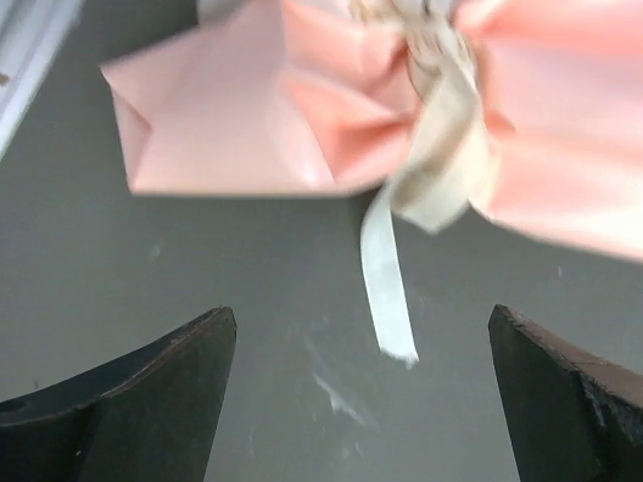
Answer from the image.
### Within the frame, could more equal-width items be lined up side by side to the left of the beige ribbon located at x=428, y=194 than to its right?
Yes.

### Starting from the middle of the photo, should the arm slide right or left to avoid the salmon-pink paper located at x=609, y=78?
Left.

